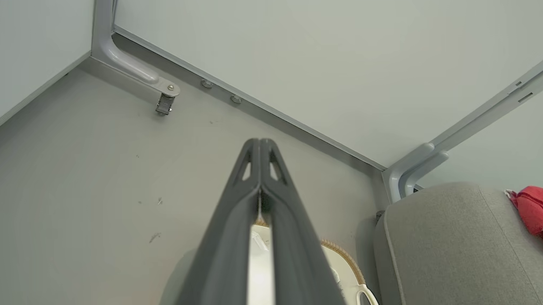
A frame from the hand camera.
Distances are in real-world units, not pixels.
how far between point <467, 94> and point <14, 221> 42 in
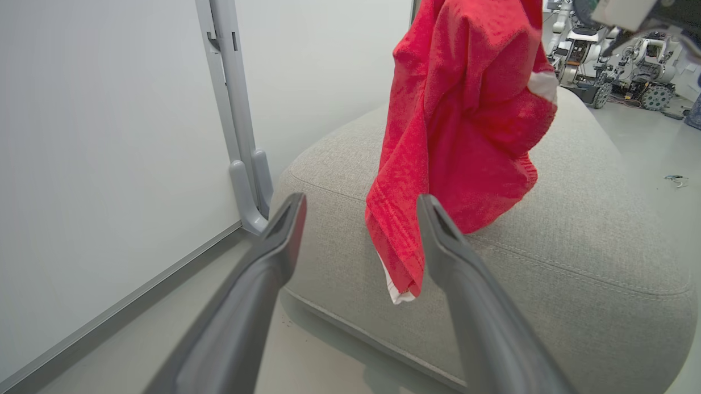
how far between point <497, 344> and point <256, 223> 29 in
